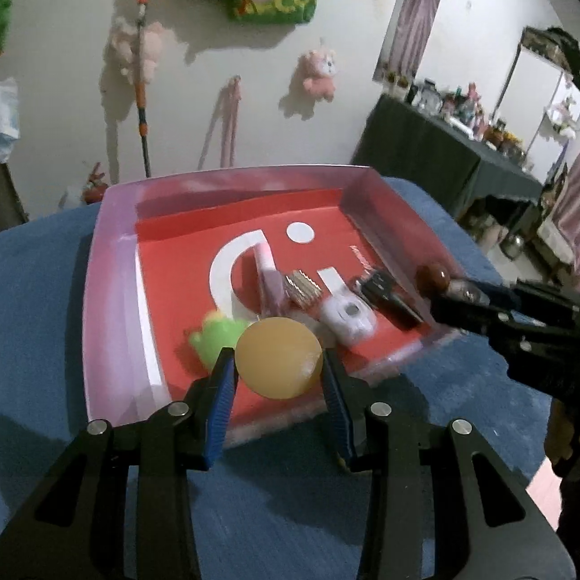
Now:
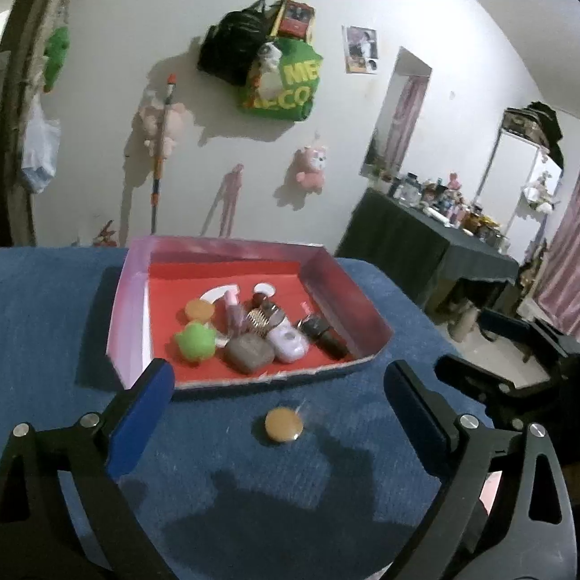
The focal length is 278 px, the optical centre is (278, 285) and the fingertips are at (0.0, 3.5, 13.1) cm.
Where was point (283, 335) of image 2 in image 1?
[343, 310]
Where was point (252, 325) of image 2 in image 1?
[297, 298]
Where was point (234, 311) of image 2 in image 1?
[268, 278]
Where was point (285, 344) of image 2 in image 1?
[348, 323]
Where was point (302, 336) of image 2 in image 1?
[365, 303]
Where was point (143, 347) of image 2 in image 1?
[145, 349]
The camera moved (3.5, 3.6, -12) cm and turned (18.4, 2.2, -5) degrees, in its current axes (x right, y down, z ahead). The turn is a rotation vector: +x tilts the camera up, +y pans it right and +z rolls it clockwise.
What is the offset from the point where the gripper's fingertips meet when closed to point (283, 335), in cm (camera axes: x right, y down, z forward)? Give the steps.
Same point in image 1: (343, 310)
Lens distortion: small
With the camera's turn undone = (343, 310) rotated by (-18.4, -2.2, 5) degrees = (330, 411)
Shift in y = 411 − 335 = 76 px
Pixels from centre = 411 − 285 = 126 px
Depth = (focal length × move down − pixels from centre × move ahead) / shift = (278 × 3.6 − 126 × (-12)) / 76 = (1000.8 − (-1512)) / 76 = 2512.8 / 76 = 33.1 cm
Right of the camera ≈ 0.6 cm
Down from the camera ≈ 6.1 cm
From the fingertips = (right, down, depth) − fingertips = (0.6, 6.1, 33.1) − (0.0, 3.5, 13.1) = (0.6, 2.6, 20.0) cm
Between the fingers? no
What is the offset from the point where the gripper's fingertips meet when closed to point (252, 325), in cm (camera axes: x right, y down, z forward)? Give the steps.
Same point in image 1: (297, 298)
Lens distortion: small
With the camera's turn undone = (297, 298) rotated by (-18.4, -2.2, 5) degrees = (282, 393)
Shift in y = 393 − 325 = 68 px
Pixels from centre = 393 − 285 = 108 px
Depth = (focal length × move down − pixels from centre × move ahead) / shift = (278 × 3.6 − 108 × (-12)) / 68 = (1000.8 − (-1296)) / 68 = 2296.8 / 68 = 33.8 cm
Right of the camera = (x − centre x) × depth / focal length = (252 − 278) × 33.8 / 278 = -3.2 cm
Down from the camera = (y − centre y) × depth / focal length = (325 − 285) × 33.8 / 278 = 4.9 cm
From the fingertips = (right, down, depth) − fingertips = (-3.2, 4.9, 33.8) − (0.0, 3.5, 13.1) = (-3.2, 1.4, 20.7) cm
Between the fingers? no
